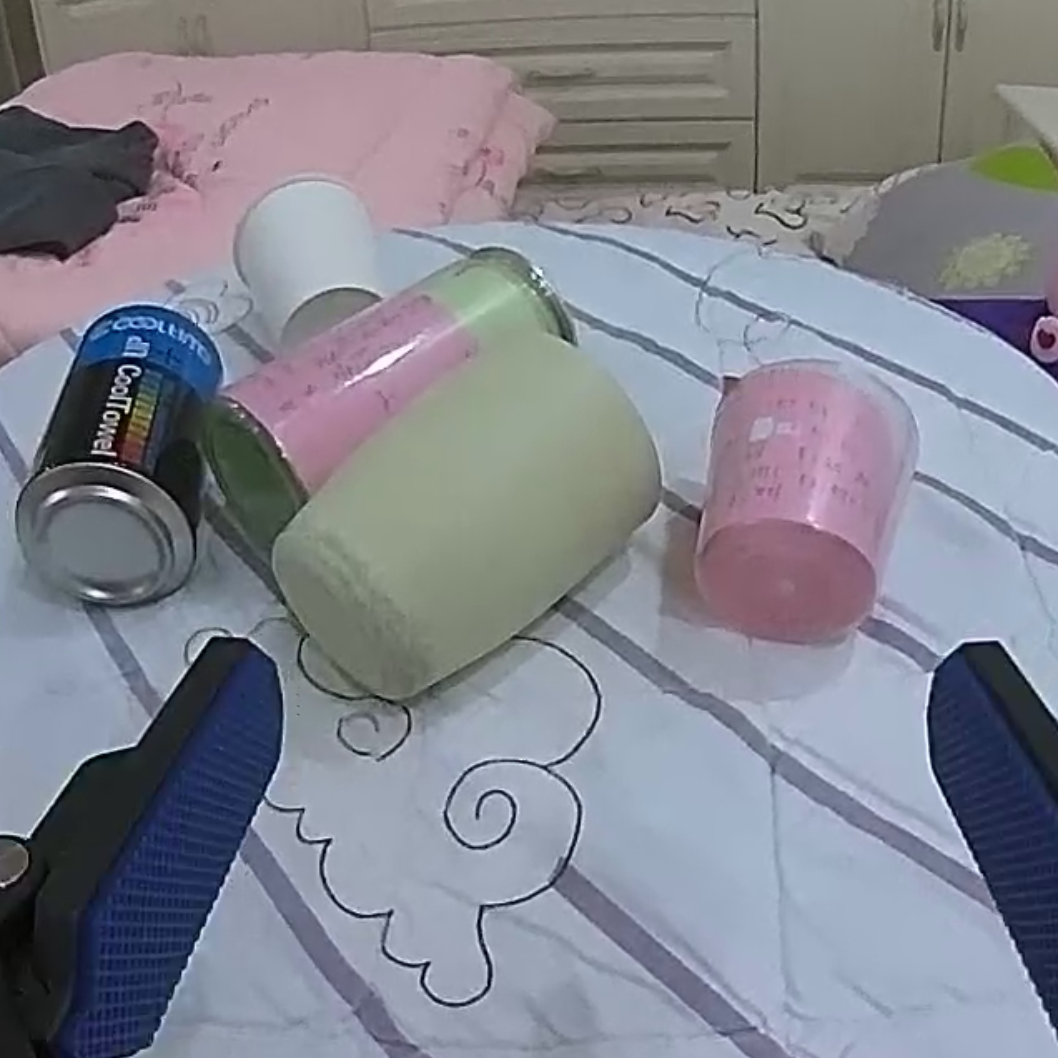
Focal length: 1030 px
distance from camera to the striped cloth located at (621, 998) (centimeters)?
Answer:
About 20.7 centimeters from the camera.
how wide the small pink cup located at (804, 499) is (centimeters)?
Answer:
About 5.8 centimeters across.
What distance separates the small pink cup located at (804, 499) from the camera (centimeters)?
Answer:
I'd say 28.4 centimeters.
